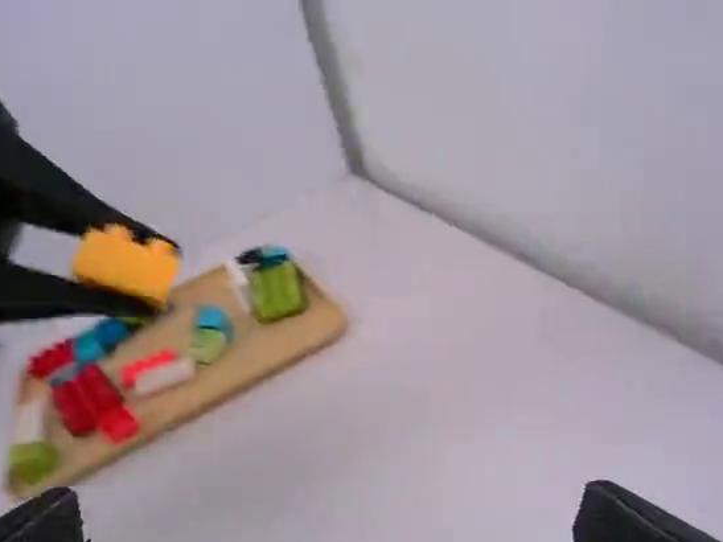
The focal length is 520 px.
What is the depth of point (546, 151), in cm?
47.8
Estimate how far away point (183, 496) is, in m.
0.438
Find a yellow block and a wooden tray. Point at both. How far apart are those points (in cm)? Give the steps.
Yellow block: at (110, 261), depth ≈ 17.4 cm
Wooden tray: at (263, 349), depth ≈ 56.2 cm
Offset across the image ≈ 5.0 cm
Depth offset = 56.2 - 17.4 = 38.8 cm
Total distance = √(offset across the image² + depth offset²) = √(5.0² + 38.8²) = 39.1 cm
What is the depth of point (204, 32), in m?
0.703
